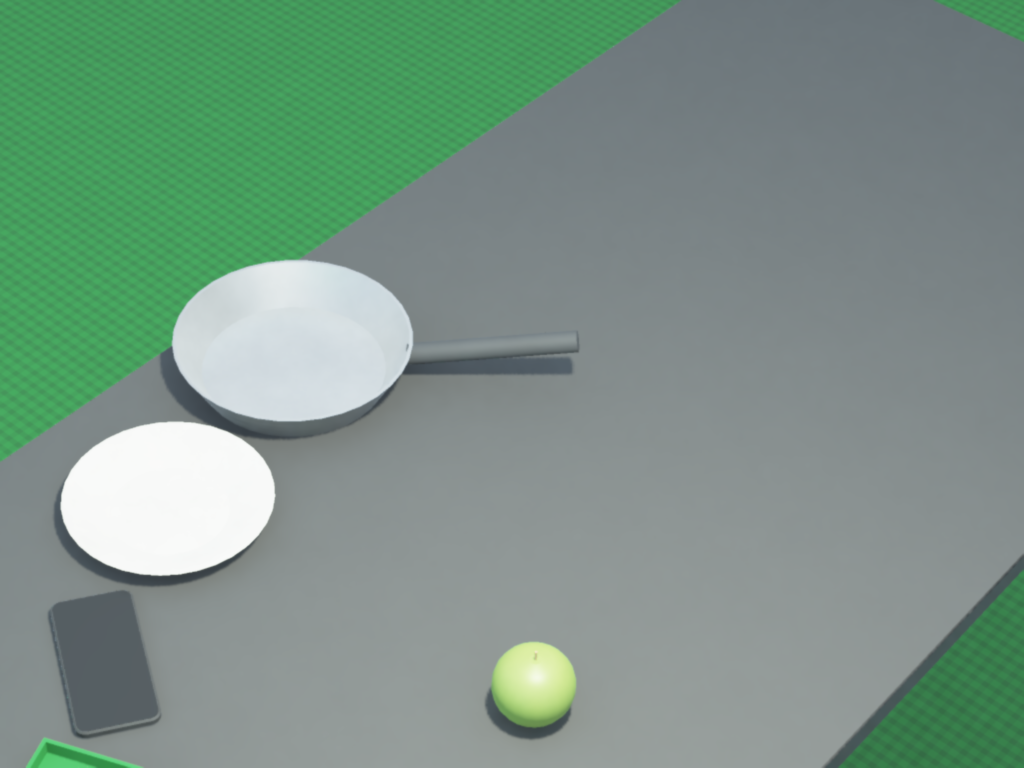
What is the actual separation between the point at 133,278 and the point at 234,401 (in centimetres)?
149.9

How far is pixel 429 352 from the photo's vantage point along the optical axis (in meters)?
2.276

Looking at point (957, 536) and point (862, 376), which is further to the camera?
point (862, 376)

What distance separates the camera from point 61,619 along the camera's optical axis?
2.050 m

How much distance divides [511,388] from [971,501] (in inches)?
18.51

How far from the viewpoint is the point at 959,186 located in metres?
2.579

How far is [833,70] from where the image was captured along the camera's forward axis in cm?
273.5

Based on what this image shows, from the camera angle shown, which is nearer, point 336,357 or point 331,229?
point 336,357

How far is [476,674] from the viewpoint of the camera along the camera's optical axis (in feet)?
6.674

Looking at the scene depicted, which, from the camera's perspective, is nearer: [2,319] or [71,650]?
[71,650]

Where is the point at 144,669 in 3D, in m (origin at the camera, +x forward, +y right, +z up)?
(2.012, -0.325, -0.252)

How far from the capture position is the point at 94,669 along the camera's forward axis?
79.14 inches

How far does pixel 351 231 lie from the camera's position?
2478 mm

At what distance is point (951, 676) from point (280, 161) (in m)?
1.510

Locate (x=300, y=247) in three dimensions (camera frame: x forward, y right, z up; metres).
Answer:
(3.793, -0.352, 0.228)

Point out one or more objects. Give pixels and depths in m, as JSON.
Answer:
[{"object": "pan", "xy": [313, 346], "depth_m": 2.335}]

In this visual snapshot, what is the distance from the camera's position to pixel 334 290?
7.773ft

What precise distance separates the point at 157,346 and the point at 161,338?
0.020m
